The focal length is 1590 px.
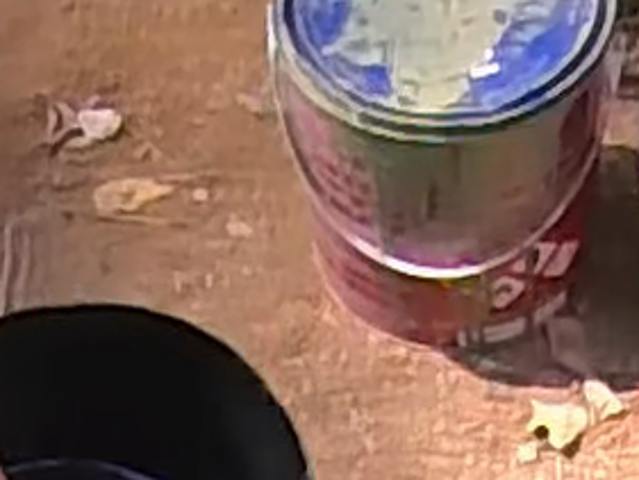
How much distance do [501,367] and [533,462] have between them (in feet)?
0.211

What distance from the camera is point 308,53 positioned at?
760mm

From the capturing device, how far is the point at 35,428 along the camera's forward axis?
81.5cm

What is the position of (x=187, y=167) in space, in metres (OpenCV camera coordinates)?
(-0.081, -0.044, 0.988)

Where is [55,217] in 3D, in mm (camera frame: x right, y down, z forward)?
(-159, -13, 979)

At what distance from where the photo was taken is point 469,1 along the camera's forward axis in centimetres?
77.4

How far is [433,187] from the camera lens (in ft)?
2.503

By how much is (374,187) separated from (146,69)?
1.011 feet

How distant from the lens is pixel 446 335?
2.874ft

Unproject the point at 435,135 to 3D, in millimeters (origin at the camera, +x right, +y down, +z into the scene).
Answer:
(54, -48, 735)

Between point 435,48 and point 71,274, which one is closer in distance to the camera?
point 435,48

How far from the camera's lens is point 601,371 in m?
0.877

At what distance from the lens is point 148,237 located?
962 millimetres

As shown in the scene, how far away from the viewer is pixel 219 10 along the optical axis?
1055mm

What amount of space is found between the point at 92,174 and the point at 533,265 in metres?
0.304

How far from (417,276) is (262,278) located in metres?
0.139

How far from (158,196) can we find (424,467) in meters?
0.247

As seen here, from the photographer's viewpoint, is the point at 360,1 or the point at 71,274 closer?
the point at 360,1

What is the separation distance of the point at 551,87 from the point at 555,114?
0.091 feet

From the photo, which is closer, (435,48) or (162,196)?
(435,48)

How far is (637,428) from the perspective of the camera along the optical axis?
0.845 metres
